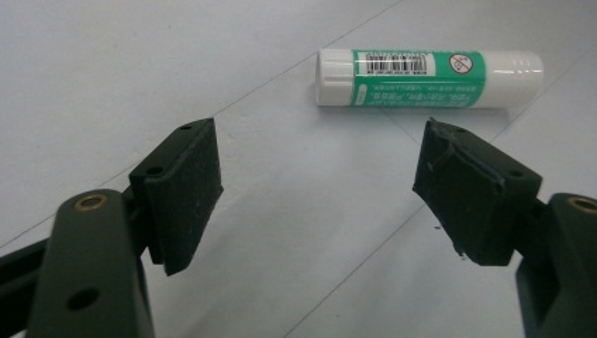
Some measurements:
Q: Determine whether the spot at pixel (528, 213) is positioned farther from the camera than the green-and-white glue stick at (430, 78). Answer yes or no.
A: No.
